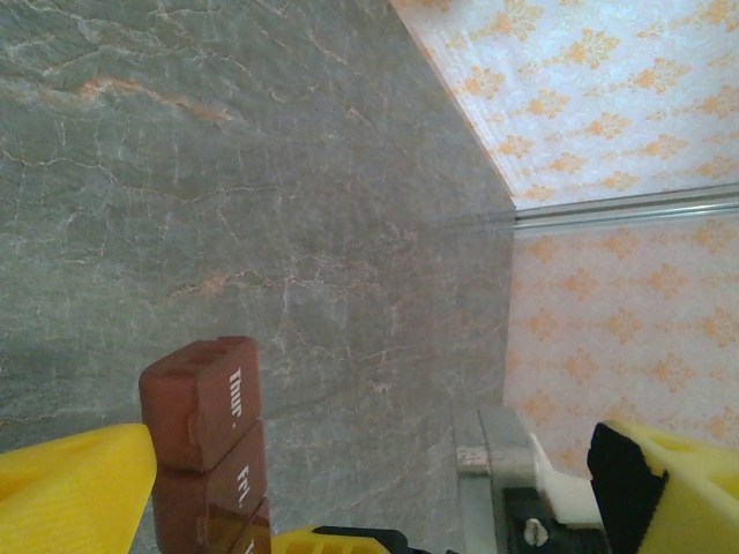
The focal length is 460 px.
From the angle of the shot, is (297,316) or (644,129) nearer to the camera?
(297,316)

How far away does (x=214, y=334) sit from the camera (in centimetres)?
26.5

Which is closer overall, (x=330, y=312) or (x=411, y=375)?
(x=330, y=312)

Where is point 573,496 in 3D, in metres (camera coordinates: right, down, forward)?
(0.054, 0.056, 0.115)

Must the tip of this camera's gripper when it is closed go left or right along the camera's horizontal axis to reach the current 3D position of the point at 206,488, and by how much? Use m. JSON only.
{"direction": "left", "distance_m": 0.043}

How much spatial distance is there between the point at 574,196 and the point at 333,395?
62.6 centimetres

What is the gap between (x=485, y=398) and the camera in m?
0.632

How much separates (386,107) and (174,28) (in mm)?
229

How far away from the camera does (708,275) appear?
0.678 m

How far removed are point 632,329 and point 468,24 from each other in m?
0.518

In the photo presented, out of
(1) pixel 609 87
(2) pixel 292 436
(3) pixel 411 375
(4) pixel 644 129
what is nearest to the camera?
(2) pixel 292 436

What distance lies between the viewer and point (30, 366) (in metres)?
0.188

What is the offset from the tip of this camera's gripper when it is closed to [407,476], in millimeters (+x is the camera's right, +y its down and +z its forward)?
(41, 159, 350)

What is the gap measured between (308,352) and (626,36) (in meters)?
0.472

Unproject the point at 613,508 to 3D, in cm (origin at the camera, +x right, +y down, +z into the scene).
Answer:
(4.9, 4.5, 8.9)

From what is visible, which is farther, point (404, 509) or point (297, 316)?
point (404, 509)

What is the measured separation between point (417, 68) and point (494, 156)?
25.6cm

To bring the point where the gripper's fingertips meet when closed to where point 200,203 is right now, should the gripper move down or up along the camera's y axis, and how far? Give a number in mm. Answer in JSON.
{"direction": "up", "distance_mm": 77}

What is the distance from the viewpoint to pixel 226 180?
277mm

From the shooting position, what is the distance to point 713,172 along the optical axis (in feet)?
2.179

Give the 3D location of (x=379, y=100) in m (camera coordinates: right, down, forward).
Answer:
(0.015, -0.168, 0.430)

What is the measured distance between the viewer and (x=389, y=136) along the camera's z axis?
1.456ft

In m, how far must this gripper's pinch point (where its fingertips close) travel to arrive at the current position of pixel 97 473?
0.049

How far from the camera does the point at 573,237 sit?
0.810m

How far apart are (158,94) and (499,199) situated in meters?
0.583

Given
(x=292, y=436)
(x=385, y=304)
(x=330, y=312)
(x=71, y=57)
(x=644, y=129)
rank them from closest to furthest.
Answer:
(x=71, y=57)
(x=292, y=436)
(x=330, y=312)
(x=385, y=304)
(x=644, y=129)

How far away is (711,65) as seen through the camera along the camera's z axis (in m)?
0.498
